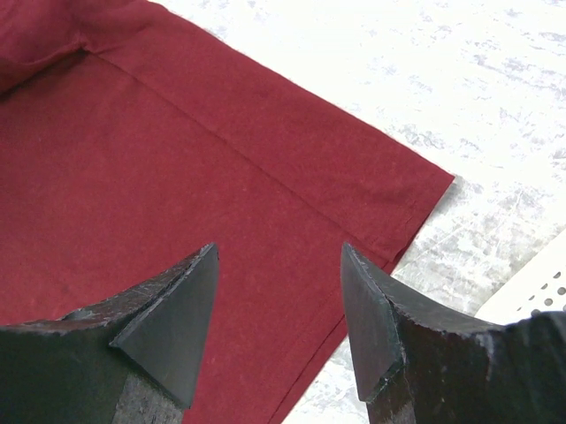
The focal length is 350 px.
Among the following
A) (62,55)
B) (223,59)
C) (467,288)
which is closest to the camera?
(467,288)

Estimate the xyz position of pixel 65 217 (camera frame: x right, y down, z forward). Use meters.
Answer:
(-0.222, 0.008, 0.340)

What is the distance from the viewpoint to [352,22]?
300 mm

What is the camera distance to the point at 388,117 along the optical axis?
28.7 centimetres

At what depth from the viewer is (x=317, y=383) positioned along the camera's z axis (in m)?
0.28

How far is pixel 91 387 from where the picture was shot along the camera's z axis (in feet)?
0.20

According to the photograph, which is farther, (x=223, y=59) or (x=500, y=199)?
(x=223, y=59)

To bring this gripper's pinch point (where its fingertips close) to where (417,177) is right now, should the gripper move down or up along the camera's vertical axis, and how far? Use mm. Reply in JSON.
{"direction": "up", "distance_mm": 44}

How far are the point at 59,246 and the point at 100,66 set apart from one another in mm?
183

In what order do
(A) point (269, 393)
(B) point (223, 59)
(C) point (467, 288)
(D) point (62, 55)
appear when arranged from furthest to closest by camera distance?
(D) point (62, 55), (B) point (223, 59), (A) point (269, 393), (C) point (467, 288)

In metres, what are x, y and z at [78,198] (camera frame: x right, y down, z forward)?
(-0.207, -0.011, 0.338)

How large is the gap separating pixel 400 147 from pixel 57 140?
331 millimetres

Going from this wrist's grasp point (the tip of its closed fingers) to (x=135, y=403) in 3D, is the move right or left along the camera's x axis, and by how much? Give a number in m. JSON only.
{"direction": "left", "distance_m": 0.028}

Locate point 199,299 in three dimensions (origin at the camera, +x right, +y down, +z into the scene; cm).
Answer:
(-3.1, 3.1, 12.0)

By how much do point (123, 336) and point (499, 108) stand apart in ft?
0.99

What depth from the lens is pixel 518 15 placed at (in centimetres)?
27.3

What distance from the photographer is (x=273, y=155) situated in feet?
0.98

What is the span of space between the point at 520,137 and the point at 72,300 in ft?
1.37

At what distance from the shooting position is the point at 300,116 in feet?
0.97

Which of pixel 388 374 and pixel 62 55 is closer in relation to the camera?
pixel 388 374

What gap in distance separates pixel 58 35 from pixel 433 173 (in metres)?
0.39

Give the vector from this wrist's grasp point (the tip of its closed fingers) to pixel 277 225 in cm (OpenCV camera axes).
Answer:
(-0.5, -0.5, 14.7)

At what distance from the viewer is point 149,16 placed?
0.33m

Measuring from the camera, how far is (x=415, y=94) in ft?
0.93

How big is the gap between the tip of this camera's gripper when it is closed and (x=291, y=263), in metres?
0.14

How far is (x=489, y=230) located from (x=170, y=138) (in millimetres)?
283

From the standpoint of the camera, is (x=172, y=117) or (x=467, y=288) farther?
(x=172, y=117)
